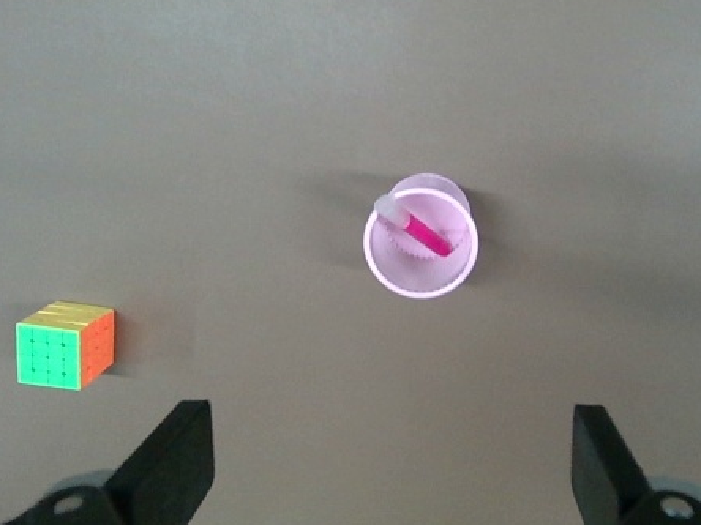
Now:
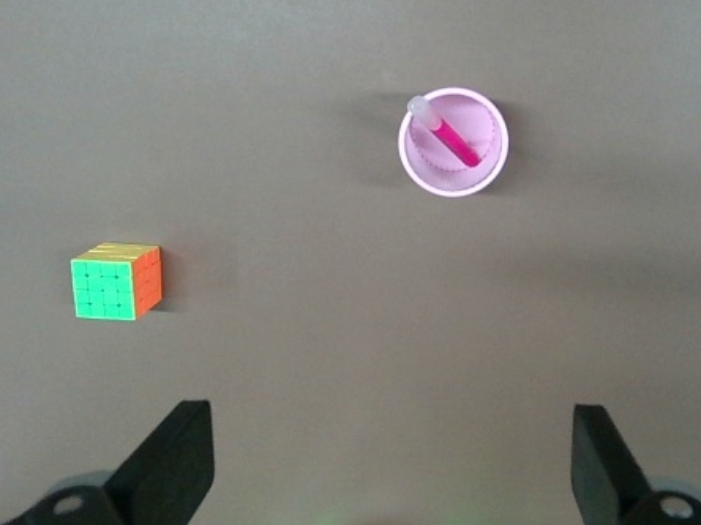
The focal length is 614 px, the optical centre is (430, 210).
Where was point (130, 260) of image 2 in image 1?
[79, 328]
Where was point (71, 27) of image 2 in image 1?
[38, 80]
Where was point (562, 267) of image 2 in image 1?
[530, 362]
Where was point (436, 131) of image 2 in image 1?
[404, 229]
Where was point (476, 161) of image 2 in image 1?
[447, 251]
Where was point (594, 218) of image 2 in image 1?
[566, 315]
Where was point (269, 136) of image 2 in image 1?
[235, 207]
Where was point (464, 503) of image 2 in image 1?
out of view
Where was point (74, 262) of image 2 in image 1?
[20, 326]
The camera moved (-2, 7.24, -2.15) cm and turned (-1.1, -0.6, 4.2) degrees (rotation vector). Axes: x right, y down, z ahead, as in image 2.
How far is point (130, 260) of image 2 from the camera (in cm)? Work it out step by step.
Match in image 1: (79, 328)
Lens distortion: small
Without the rotation = (79, 328) rotated by (1.1, 0.6, -4.2) degrees = (98, 340)
Parallax in y = 340 - 260 = 80 px
Pixels from centre = 340 - 210 = 130 px
Depth = (focal length * move down - pixels from centre * move ahead) / parallax = (614 * 7.24 - 130 * (-2.15)) / 80 = (4445.36 - (-279.5)) / 80 = 4724.86 / 80 = 59.1 cm
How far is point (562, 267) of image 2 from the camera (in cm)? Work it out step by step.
Match in image 1: (530, 362)
Lens distortion: small
Without the rotation = (530, 362) rotated by (1.1, 0.6, -4.2) degrees = (547, 342)
Parallax in y = 342 - 267 = 75 px
Pixels from centre = 342 - 210 = 132 px
Depth = (focal length * move down - pixels from centre * move ahead) / parallax = (614 * 7.24 - 132 * (-2.15)) / 75 = (4445.36 - (-283.8)) / 75 = 4729.16 / 75 = 63.1 cm
